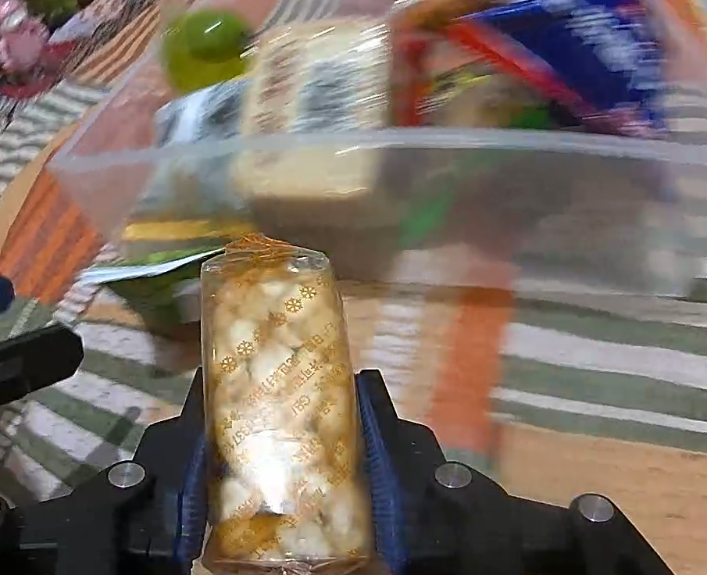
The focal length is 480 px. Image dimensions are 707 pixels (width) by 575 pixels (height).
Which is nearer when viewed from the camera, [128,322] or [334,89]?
[334,89]

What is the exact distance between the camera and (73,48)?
78.5cm

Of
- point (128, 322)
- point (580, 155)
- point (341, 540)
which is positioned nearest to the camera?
point (341, 540)

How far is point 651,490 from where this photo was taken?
12.2 centimetres

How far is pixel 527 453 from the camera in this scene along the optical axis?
0.450ft

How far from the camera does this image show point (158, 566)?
61 mm

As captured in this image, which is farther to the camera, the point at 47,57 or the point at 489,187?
the point at 47,57

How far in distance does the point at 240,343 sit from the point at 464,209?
82 mm

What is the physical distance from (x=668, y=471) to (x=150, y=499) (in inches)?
5.87

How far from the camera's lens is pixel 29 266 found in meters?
0.243

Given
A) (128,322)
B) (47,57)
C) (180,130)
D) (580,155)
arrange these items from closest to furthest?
(580,155), (180,130), (128,322), (47,57)

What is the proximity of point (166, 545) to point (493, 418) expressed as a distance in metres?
0.110

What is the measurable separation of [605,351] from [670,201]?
0.186 feet

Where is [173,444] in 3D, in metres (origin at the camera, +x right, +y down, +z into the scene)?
(-0.033, 0.030, 0.084)

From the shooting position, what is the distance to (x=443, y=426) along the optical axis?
14.6 centimetres

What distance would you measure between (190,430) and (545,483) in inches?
4.14

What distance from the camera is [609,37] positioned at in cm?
12.0

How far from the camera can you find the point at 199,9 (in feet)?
0.711

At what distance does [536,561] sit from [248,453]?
59 mm

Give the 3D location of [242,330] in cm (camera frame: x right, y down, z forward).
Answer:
(-2.3, 0.9, 9.7)

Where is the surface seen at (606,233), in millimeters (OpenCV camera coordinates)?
(83, -16, 141)

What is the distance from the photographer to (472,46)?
126 millimetres
